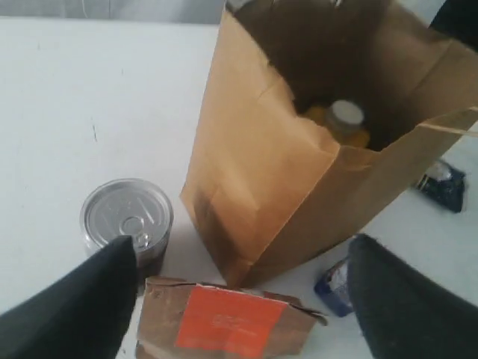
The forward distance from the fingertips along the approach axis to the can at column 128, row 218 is 6.8in.
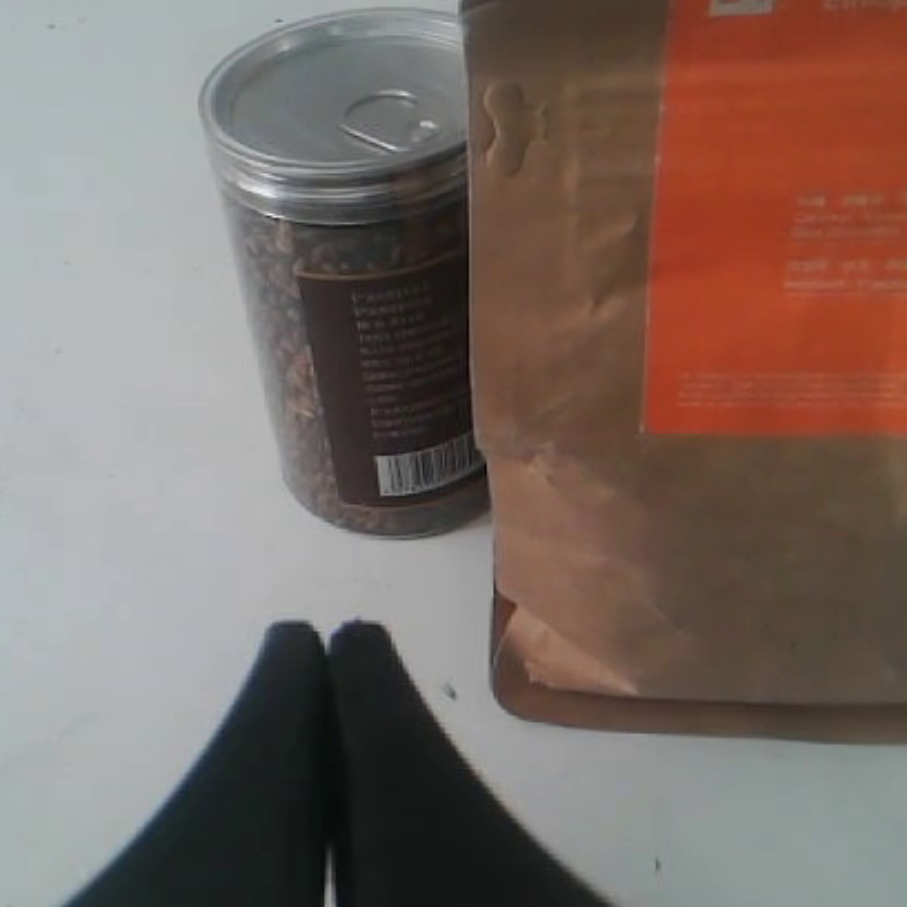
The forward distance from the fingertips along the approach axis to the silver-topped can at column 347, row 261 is 5.3in.
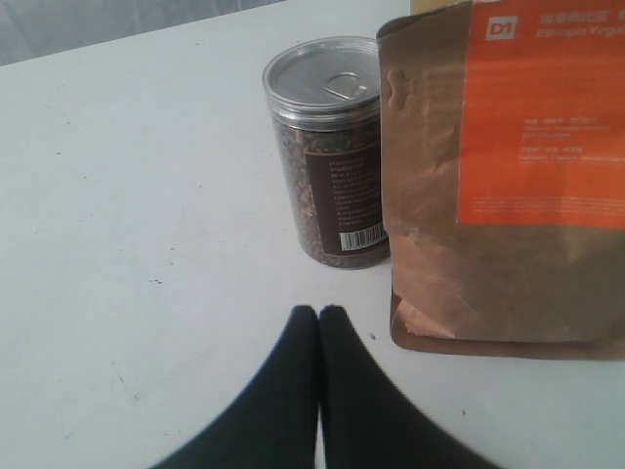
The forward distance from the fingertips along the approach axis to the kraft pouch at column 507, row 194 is 3.3in.
